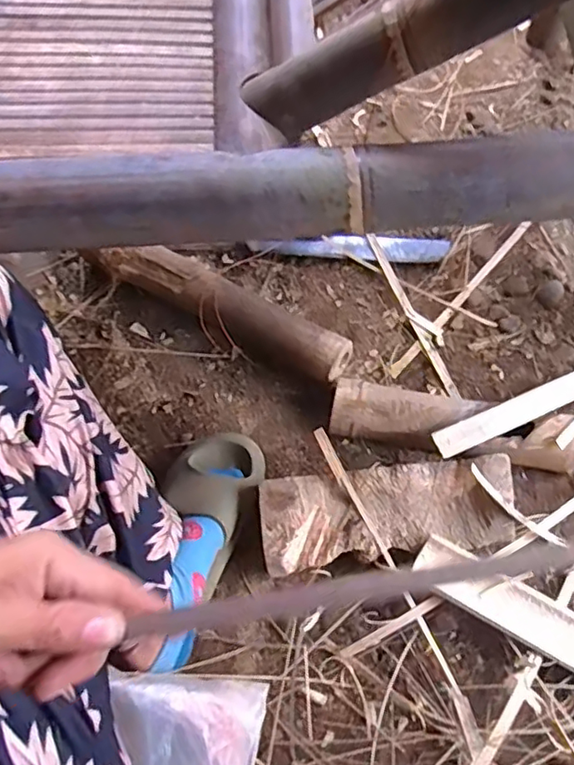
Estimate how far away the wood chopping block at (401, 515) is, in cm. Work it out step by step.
Edge pixels: (261, 530), (514, 500)
Physical span ~ 29.9 cm
Apparent span = sqrt((514 - 261)**2 + (530 - 500)**2) = 255 px
Focal length ~ 590 px
Distance from the camera = focal length * physical span / apparent span = 590 * 29.9 / 255 = 69.2 cm
